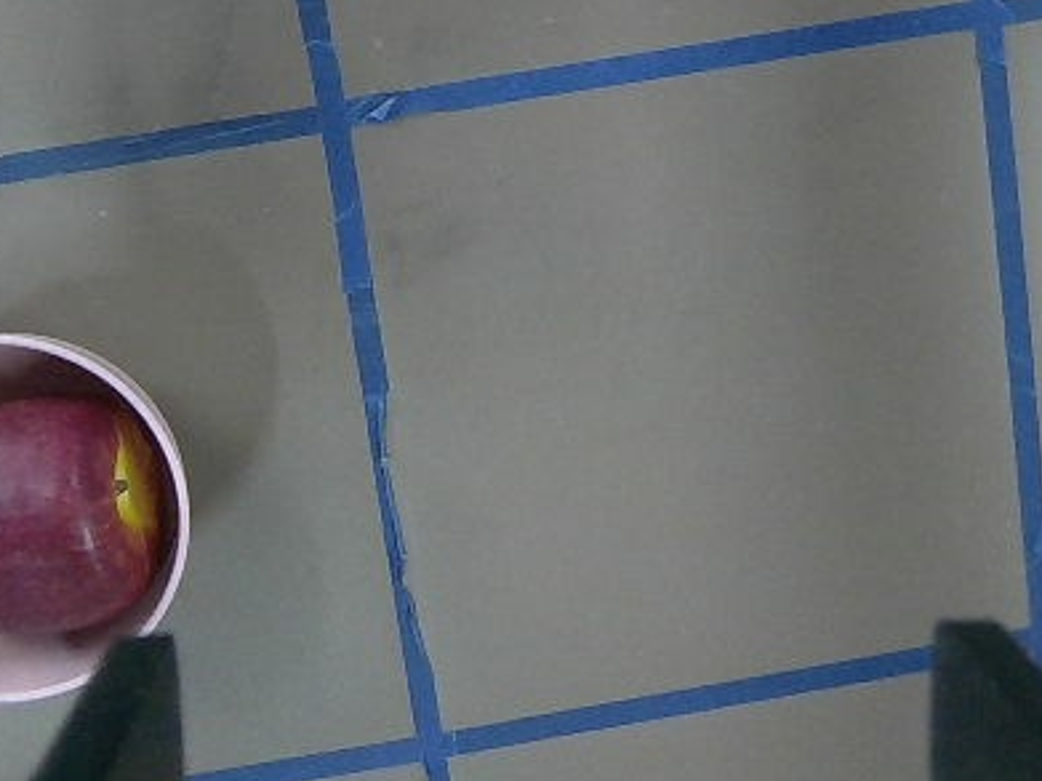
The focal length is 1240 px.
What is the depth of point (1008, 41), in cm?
44.0
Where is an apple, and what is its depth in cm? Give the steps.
Pixel: (38, 489)
Endpoints: (31, 398), (46, 632)
Apparent size = √((46 - 31)² + (632 - 398)²) = 234 px
Physical size ≈ 7.2 cm
Distance from the camera = focal length · physical size / apparent size = 1240 · 7.2 / 234 = 38.2 cm
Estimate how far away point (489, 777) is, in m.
0.463
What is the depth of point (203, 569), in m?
0.448
